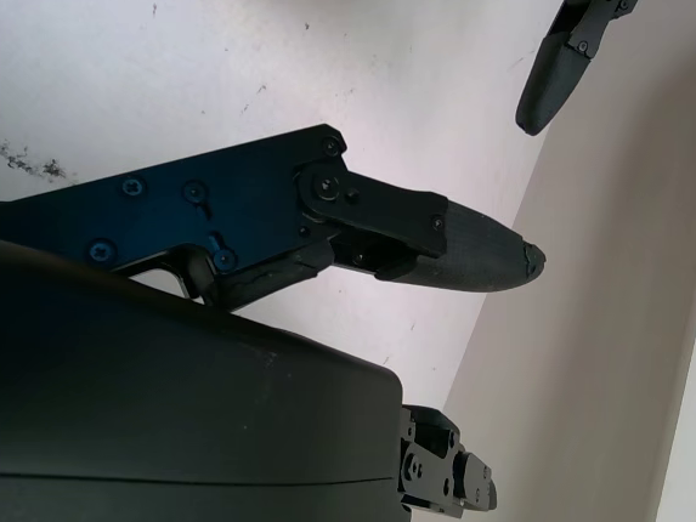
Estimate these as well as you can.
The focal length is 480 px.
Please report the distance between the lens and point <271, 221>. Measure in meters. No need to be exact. ~0.08 meters
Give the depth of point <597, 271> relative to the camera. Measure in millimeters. ~735 millimeters
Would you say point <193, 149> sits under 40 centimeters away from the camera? yes
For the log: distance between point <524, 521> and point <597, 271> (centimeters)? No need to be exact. ~38 centimeters
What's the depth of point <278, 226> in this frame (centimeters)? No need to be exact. ~9 centimeters
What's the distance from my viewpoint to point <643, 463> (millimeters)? ~610 millimeters
